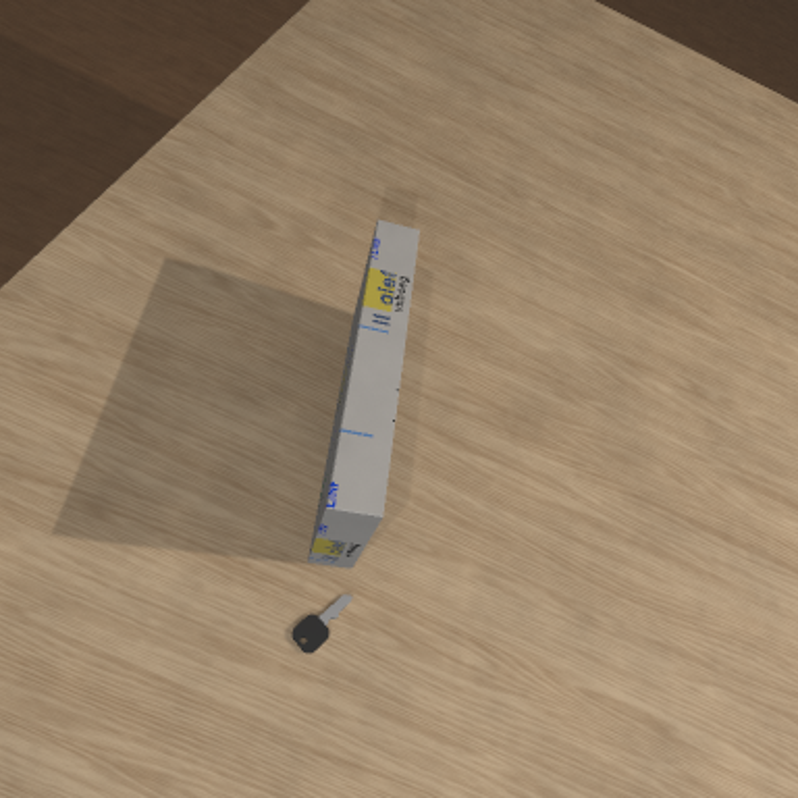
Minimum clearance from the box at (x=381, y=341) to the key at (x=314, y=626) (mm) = 17
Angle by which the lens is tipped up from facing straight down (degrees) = 31
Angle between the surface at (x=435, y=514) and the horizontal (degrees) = 0
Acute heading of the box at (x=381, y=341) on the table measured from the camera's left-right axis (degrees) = 84
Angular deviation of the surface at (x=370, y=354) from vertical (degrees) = 90
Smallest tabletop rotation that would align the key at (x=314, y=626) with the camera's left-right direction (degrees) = 43
